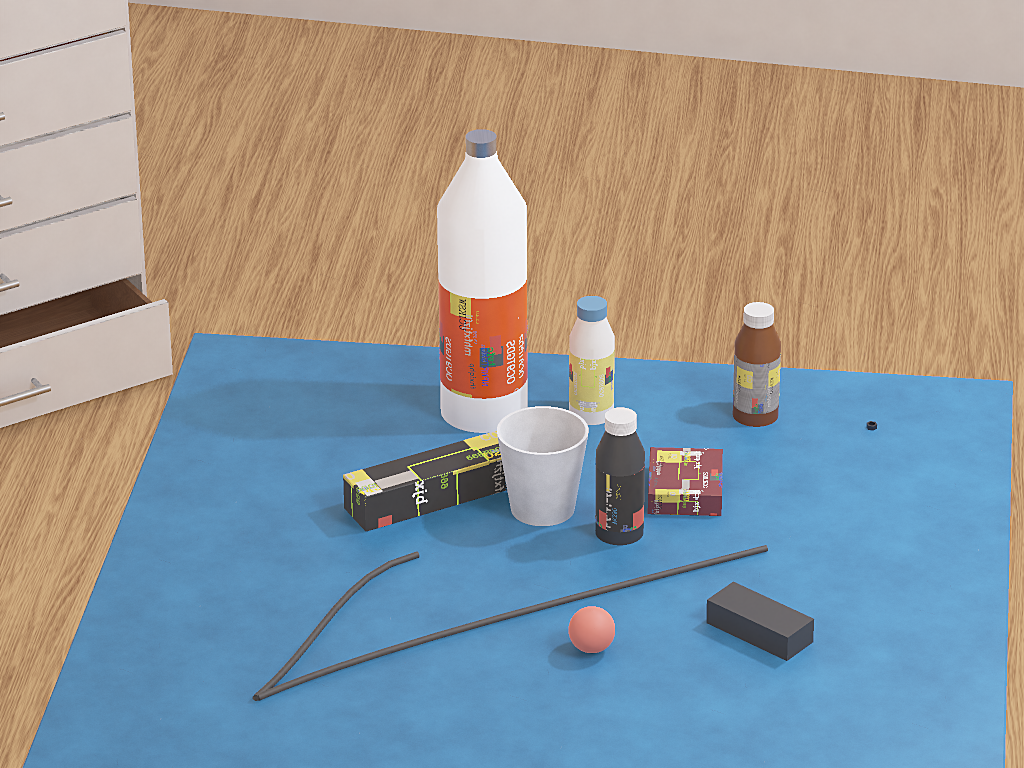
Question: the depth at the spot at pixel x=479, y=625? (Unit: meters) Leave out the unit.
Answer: 3.44

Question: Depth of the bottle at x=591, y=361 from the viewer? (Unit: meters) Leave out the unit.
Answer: 3.71

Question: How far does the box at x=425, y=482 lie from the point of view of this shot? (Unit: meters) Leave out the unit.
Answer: 3.58

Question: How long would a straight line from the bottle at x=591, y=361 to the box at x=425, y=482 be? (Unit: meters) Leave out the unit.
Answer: 0.23

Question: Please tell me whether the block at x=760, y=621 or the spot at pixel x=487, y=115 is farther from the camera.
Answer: spot at pixel x=487, y=115

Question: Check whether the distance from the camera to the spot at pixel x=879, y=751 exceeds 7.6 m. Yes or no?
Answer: no

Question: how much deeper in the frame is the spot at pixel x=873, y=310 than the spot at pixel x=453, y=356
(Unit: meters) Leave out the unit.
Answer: 1.85

